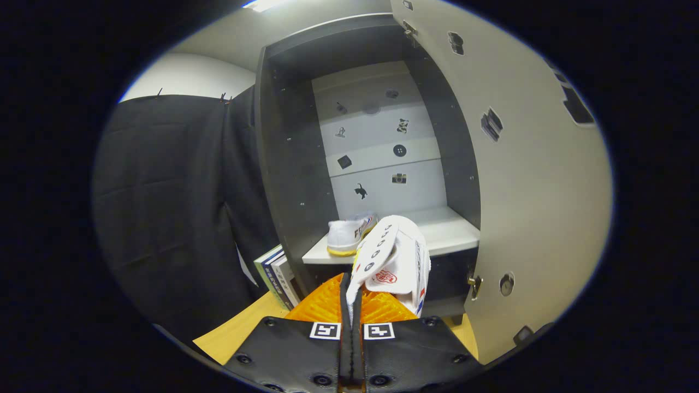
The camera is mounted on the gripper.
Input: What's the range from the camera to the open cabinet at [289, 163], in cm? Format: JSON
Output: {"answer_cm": 33.9}
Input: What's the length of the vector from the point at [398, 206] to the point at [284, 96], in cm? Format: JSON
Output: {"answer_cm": 46.2}
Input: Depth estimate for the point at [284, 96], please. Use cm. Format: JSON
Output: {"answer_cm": 33.4}
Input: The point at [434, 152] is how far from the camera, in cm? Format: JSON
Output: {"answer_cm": 46.0}
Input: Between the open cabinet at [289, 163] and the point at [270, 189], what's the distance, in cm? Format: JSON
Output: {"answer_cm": 9.4}
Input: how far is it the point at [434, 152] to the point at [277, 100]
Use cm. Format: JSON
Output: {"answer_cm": 43.9}
